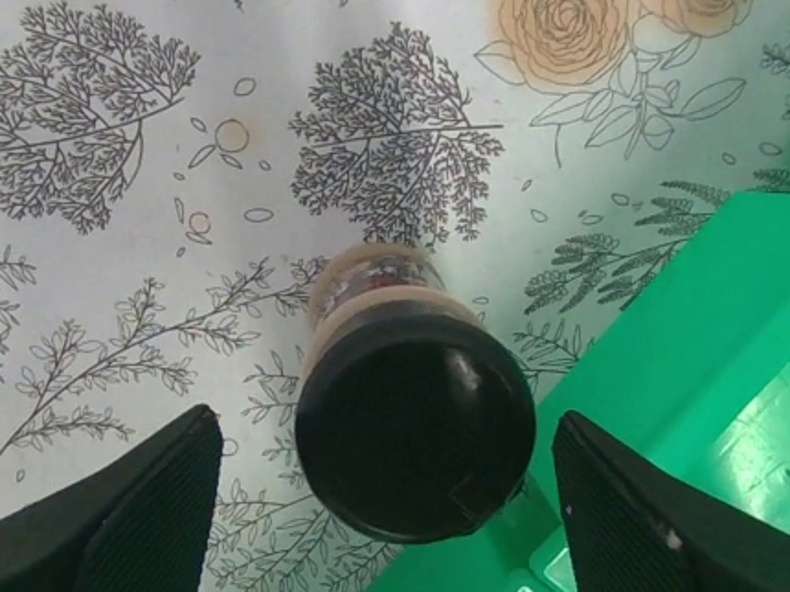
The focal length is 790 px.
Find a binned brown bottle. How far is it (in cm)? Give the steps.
Position in the image: (416, 416)
Endpoints: (303, 382), (533, 411)
Apparent size = √((533 - 303)² + (411 - 382)²) = 232 px
Actual size ≈ 3.8 cm
Distance = focal length × actual size / apparent size = 790 × 3.8 / 232 = 12.9 cm
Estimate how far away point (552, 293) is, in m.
0.236
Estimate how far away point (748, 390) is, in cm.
16.3
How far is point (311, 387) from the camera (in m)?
0.129
